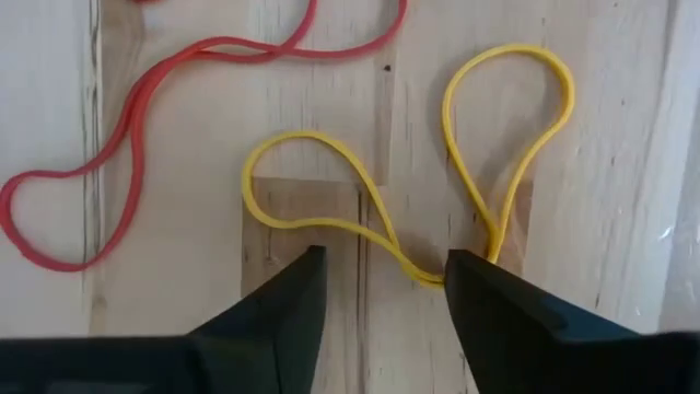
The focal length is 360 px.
What's the depth to the spot at pixel (601, 287) in inches? Format: JSON Answer: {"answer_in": 4.2}
How far is the spot at pixel (45, 152) from me, looking through this camera in inches? Format: JSON Answer: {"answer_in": 4.2}
Say the depth of the spot at pixel (118, 60). Give it in inches. Format: JSON Answer: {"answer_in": 4.1}
Between the spot at pixel (510, 293) and the spot at pixel (150, 142), which is at greater depth? Format: JSON Answer: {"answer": "spot at pixel (150, 142)"}
